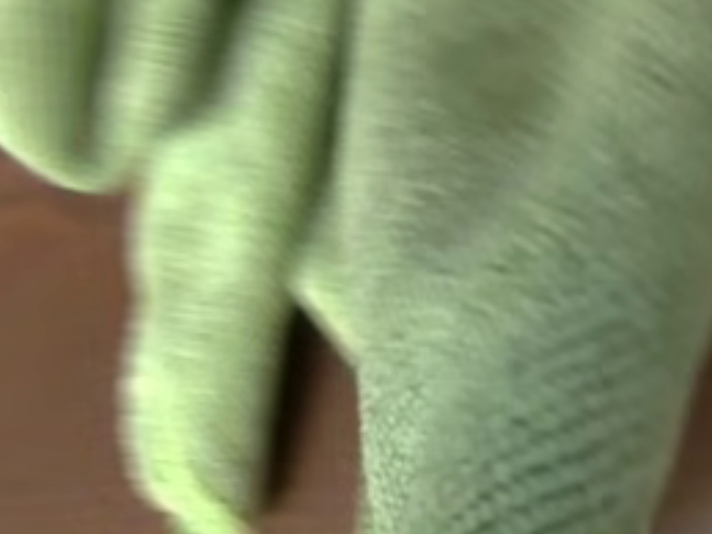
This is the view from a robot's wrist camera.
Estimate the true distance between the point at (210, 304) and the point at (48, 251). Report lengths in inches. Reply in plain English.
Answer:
The point at (48, 251) lies at a distance from the point at (210, 304) of about 4.3 inches.
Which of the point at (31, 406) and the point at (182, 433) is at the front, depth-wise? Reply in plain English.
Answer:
Comparing how far the point at (31, 406) and the point at (182, 433) are from the camera, the nearer is the point at (182, 433).
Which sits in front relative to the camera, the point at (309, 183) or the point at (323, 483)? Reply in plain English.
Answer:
Comparing the point at (309, 183) and the point at (323, 483), the smaller distance from the camera belongs to the point at (309, 183).
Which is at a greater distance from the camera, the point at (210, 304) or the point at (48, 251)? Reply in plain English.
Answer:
Of the point at (210, 304) and the point at (48, 251), the more distant from the viewpoint is the point at (48, 251).
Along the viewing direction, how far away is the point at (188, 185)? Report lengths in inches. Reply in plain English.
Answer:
The point at (188, 185) sits 7.6 inches from the camera.
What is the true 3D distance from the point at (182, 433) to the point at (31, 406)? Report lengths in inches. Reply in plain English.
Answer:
The actual distance between the point at (182, 433) and the point at (31, 406) is close to 4.3 inches.
